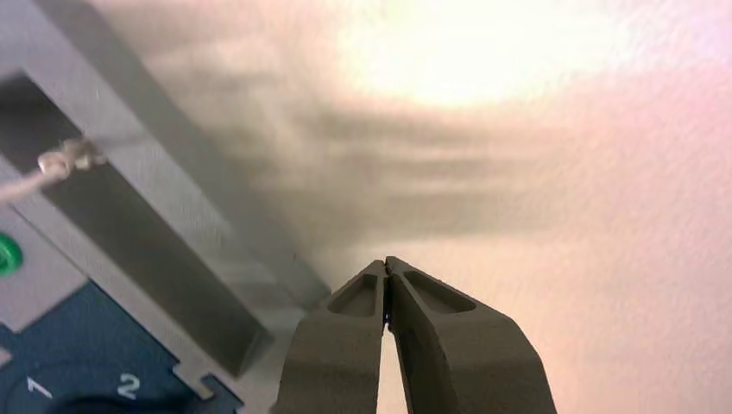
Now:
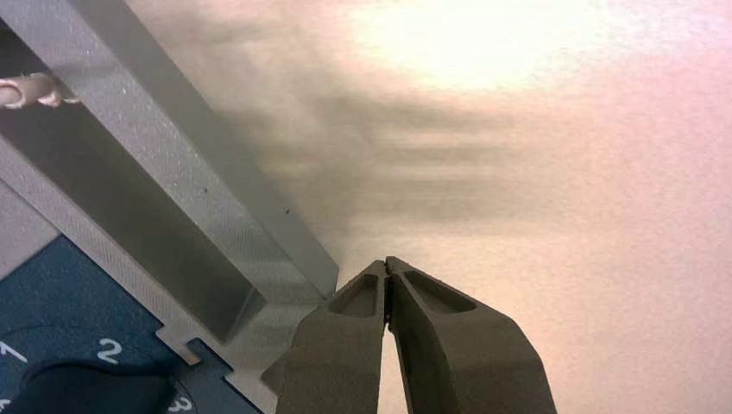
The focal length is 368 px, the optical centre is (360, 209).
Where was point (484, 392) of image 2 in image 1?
on the gripper
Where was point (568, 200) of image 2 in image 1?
[562, 209]
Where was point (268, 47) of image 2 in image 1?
[264, 81]
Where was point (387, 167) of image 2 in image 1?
[383, 187]
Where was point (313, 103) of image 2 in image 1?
[309, 130]
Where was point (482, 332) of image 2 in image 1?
on the gripper
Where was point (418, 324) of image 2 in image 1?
on the gripper
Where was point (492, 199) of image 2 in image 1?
[487, 212]
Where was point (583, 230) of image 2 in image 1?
[580, 238]
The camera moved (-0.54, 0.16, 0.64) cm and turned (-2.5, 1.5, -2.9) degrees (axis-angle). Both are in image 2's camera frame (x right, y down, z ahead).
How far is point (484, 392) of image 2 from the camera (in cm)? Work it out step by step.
In image 1: it moves with the camera, so can't triangulate
Depth by eye ~ 7.0 cm
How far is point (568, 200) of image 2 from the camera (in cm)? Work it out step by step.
In image 1: (562, 209)
Lens distortion: small
Without the rotation = (562, 209) rotated by (2.5, -1.5, 2.9) degrees = (550, 203)
Parallax in x = 550 - 568 = -18 px
Pixels from centre = 550 - 360 = 190 px
Depth = (focal length * move right - pixels from centre * move ahead) / parallax = (368 * (-0.54) - 190 * 0.64) / (-18) = (-198.72 - 121.6) / (-18) = -320.32 / (-18) = 17.8 cm
